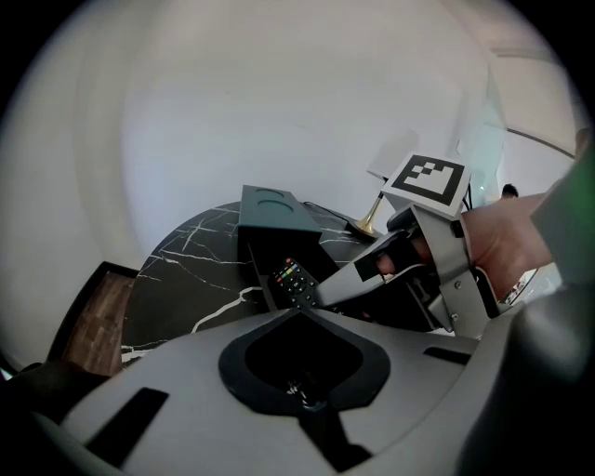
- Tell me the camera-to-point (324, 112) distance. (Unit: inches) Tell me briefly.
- Measured from the camera, point (324, 112) is 17.1 in away.
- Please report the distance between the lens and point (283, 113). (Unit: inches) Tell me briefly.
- Point (283, 113) appears at a camera distance of 16.4 in.
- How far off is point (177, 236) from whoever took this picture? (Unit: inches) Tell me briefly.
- The camera is separated from point (177, 236) by 9.1 in.
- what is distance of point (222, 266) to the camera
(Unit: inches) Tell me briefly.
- The range from the camera to point (222, 266) is 8.4 in.
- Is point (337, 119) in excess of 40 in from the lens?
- no
